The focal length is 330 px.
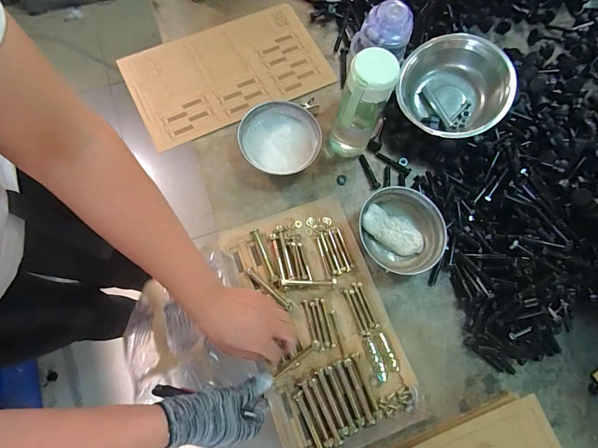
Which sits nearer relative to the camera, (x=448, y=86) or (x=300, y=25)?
(x=448, y=86)

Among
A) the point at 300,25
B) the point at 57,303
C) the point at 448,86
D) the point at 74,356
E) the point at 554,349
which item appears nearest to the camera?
the point at 57,303

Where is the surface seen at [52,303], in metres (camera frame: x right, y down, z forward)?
(-0.353, 0.115, 0.471)

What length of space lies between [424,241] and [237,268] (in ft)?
1.105

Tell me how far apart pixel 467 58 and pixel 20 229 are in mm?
782

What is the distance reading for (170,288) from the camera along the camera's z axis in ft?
1.248

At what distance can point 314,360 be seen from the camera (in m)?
0.523

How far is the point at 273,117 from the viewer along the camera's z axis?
2.057ft

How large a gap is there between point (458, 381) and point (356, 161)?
0.422 metres

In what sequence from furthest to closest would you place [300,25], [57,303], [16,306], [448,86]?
[300,25]
[448,86]
[57,303]
[16,306]

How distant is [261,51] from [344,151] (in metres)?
0.291

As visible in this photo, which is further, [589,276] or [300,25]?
[300,25]

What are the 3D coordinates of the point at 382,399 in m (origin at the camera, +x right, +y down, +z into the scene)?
(0.130, 0.273, 0.511)

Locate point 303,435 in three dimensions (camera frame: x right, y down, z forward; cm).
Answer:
(0.6, 32.0, 49.7)

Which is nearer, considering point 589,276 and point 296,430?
point 296,430

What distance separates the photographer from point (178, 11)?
0.715m

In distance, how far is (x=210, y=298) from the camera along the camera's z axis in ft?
1.313

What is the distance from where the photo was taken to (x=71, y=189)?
0.318 metres

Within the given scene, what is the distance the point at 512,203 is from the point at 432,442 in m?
0.415

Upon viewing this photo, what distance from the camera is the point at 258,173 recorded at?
24.52 inches

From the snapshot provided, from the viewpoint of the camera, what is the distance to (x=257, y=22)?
0.721m

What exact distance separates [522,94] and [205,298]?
72.1 centimetres

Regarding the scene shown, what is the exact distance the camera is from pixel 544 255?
0.543m
